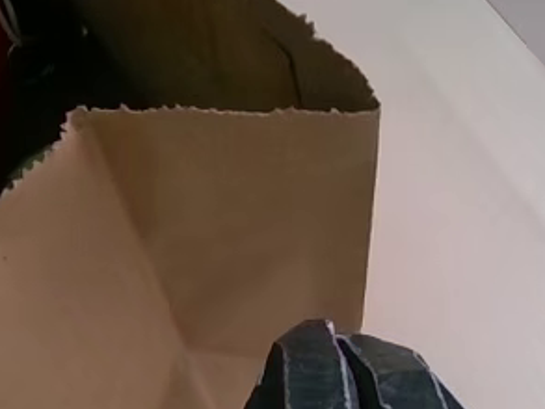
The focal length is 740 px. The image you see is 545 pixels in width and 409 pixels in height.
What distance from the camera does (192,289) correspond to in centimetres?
15.9

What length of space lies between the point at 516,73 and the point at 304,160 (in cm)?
22.1

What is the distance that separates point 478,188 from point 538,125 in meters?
0.044

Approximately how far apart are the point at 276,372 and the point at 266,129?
59mm

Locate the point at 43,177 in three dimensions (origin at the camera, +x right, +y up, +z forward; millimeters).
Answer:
(-36, 4, 117)

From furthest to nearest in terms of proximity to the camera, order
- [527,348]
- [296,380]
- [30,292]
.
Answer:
[527,348] > [30,292] > [296,380]

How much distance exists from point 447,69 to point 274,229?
0.200m

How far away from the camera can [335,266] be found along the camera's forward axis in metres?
0.161

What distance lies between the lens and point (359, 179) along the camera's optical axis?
0.458 feet

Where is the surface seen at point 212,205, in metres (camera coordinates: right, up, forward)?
(-0.011, 0.000, 0.141)

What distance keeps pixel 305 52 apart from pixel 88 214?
0.049 metres

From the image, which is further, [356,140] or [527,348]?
[527,348]

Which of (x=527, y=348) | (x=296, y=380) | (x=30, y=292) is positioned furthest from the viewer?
(x=527, y=348)

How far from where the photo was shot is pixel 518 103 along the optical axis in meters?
0.315

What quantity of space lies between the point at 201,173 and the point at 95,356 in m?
0.045

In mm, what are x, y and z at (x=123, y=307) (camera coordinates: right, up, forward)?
(-30, -21, 149)

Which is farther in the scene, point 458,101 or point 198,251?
point 458,101

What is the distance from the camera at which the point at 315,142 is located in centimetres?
13.0

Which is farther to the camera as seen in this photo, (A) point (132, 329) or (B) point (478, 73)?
(B) point (478, 73)

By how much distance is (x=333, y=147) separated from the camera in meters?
0.132

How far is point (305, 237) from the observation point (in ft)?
0.498

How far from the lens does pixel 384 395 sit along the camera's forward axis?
2.76 inches

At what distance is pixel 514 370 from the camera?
0.819 ft
